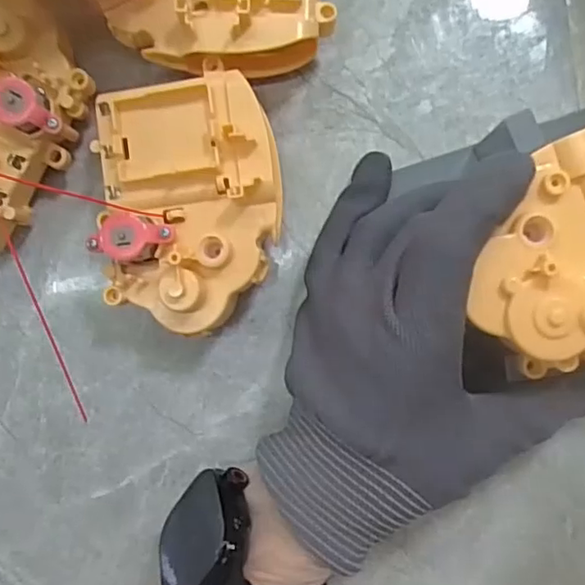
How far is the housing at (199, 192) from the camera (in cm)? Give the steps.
Opposite edges: (205, 72), (203, 335)
True size: about 10.6 cm
Size in pixels = sqrt((205 - 203)^2 + (335 - 72)^2) = 263 px
Focal length: about 590 px
Depth = focal length * true size / size in pixels = 590 * 10.6 / 263 = 23.8 cm
